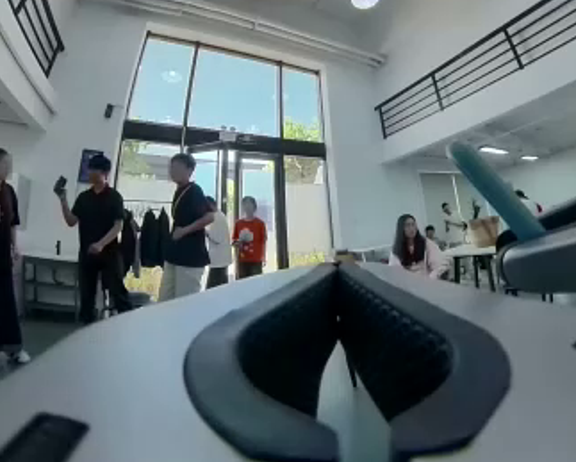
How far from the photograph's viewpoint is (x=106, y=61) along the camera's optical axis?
312.6 cm

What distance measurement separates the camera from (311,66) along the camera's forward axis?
4.576 m

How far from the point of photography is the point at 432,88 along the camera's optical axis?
3695 mm

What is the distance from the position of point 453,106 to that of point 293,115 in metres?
2.845

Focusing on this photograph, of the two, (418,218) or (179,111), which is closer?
(179,111)

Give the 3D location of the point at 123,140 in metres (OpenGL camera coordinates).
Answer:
(-2.405, 1.143, -3.530)

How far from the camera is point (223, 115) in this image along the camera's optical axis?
163.01 inches

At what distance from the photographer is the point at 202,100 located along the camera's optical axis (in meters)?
4.001

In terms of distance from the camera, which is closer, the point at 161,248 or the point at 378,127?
the point at 161,248

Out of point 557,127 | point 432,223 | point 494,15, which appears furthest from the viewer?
point 432,223

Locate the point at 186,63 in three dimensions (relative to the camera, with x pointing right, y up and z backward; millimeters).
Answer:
(-1832, 2660, -3860)

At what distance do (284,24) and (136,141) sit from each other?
10.333 ft

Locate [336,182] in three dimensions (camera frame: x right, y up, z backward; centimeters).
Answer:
(82.5, 81.1, -457.9)

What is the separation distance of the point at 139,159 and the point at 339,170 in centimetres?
321.5

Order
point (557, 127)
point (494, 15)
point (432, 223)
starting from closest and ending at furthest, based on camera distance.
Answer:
point (494, 15), point (557, 127), point (432, 223)

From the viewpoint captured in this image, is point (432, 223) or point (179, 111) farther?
point (432, 223)

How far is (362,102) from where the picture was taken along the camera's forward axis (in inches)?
190.69

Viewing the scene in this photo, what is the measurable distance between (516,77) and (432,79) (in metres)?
1.480

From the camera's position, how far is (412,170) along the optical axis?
17.441 feet

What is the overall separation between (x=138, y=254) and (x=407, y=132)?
4603mm

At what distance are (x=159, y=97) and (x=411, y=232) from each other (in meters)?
4.003

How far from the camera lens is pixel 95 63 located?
306.1 cm

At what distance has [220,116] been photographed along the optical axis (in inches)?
161.87
